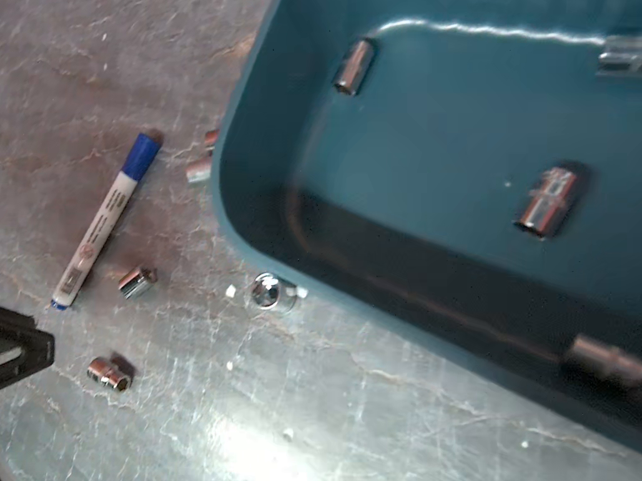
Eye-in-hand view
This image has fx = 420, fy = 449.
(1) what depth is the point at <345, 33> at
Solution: 25.3 cm
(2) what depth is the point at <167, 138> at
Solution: 31.2 cm
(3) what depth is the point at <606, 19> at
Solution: 21.4 cm
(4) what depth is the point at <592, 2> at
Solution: 21.0 cm
